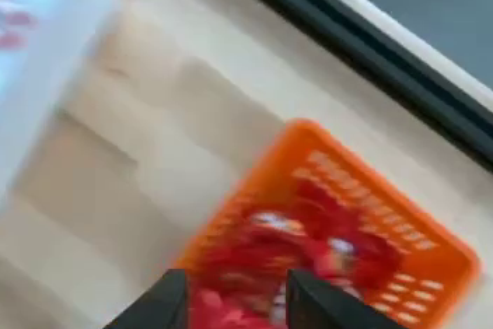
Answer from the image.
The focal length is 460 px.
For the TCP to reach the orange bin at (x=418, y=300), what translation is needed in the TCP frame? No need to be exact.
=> Roughly 10cm right, 6cm down and 10cm forward.
